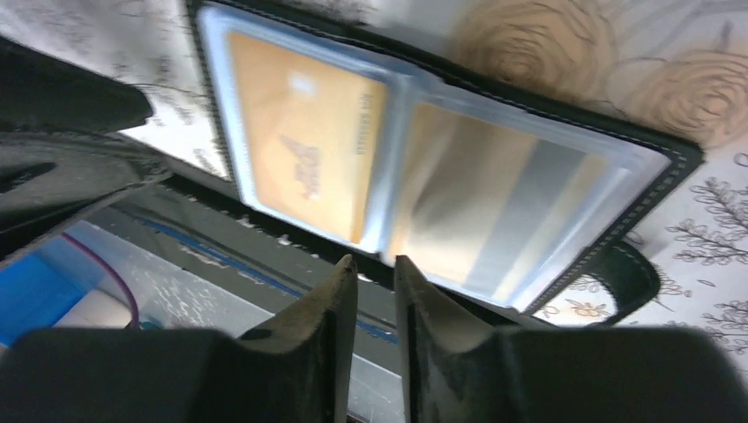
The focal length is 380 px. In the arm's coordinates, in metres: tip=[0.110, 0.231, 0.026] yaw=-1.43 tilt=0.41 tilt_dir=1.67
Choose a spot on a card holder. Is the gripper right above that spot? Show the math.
Card holder: pixel (502, 184)
Spot straight below the gripper: (392, 231)
Gap right in the image ≈ 0.036 m
Gap up in the image ≈ 0.040 m
Image right, in the arm's axes = (cos(yaw), sin(yaw)) = (cos(-1.43), sin(-1.43)) = (0.140, -0.990)
Image up, in the arm's axes = (-sin(yaw), cos(yaw)) = (0.990, 0.140)
Move = gap right * image right + gap up * image up = 0.036 * (0.140, -0.990) + 0.040 * (0.990, 0.140) = (0.045, -0.030) m
Target = tip + move = (0.110, 0.231) + (0.045, -0.030) = (0.155, 0.201) m
Distance to move = sqrt(0.045^2 + (-0.030)^2) = 0.054 m
Lined up (within 0.02 m)? 0.054 >= 0.02, so no
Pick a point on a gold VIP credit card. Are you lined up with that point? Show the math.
Gold VIP credit card: pixel (312, 105)
Spot straight below the gripper: (392, 231)
Gap right in the image ≈ -0.029 m
Gap up in the image ≈ 0.055 m
Image right, in the arm's axes = (cos(yaw), sin(yaw)) = (cos(-1.43), sin(-1.43)) = (0.140, -0.990)
Image up, in the arm's axes = (-sin(yaw), cos(yaw)) = (0.990, 0.140)
Move = gap right * image right + gap up * image up = -0.029 * (0.140, -0.990) + 0.055 * (0.990, 0.140) = (0.050, 0.036) m
Target = tip + move = (0.110, 0.231) + (0.050, 0.036) = (0.160, 0.267) m
Distance to move = sqrt(0.050^2 + 0.036^2) = 0.062 m
Lined up (within 0.02 m)? 0.062 >= 0.02, so no
